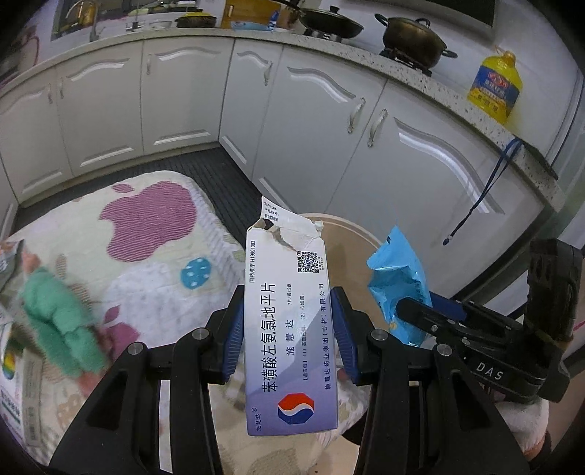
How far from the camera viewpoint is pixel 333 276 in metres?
0.50

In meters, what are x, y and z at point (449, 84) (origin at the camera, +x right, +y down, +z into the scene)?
(0.646, -0.625, 0.567)

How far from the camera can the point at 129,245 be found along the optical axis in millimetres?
197

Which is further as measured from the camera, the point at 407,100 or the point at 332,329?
the point at 407,100

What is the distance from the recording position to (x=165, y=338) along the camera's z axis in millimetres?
154

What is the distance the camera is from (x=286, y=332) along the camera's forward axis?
10.1 cm

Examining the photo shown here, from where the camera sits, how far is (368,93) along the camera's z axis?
1.482ft

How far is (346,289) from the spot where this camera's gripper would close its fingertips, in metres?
0.39

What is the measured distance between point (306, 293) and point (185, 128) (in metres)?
1.29

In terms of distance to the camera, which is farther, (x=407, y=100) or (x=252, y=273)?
(x=407, y=100)

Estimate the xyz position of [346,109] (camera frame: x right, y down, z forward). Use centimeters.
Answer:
(15.3, -34.9, 52.2)

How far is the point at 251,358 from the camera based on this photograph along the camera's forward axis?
3.64 inches

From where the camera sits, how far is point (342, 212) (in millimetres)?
663

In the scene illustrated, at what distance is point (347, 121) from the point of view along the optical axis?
0.53m

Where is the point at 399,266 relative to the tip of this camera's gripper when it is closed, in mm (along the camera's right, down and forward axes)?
(80, -15, 19)

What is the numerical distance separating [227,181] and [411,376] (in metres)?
1.14

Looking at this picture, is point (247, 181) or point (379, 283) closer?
point (379, 283)

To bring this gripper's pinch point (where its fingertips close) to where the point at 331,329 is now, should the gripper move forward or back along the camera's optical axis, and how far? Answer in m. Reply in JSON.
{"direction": "back", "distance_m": 0.024}

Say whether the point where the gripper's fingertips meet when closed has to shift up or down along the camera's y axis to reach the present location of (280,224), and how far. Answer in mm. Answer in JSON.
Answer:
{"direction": "up", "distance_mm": 43}

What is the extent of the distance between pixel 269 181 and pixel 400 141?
60.4 cm

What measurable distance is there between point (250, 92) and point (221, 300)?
37.75 inches

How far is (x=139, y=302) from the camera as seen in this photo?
0.17 meters

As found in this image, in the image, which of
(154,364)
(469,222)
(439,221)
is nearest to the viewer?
(154,364)

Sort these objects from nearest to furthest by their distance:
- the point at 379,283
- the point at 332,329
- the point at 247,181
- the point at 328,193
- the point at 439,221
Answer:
the point at 332,329 < the point at 379,283 < the point at 439,221 < the point at 328,193 < the point at 247,181

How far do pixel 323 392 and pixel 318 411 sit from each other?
0.036 feet

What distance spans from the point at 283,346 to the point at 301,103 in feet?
2.40

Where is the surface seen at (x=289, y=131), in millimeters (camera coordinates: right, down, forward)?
(-2, -382, 732)
